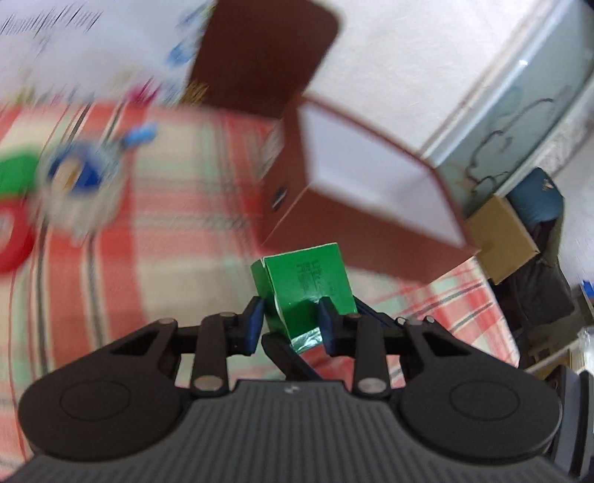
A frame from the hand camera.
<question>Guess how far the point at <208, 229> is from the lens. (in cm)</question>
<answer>26.7 centimeters</answer>
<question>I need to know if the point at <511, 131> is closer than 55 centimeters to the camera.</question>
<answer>Nope</answer>
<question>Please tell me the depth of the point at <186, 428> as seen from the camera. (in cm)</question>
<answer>4.5 centimeters</answer>
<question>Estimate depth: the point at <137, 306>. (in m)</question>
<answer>0.187 meters</answer>
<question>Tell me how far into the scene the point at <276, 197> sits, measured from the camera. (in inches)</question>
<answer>10.8 inches</answer>
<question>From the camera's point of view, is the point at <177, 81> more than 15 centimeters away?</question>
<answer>Yep</answer>
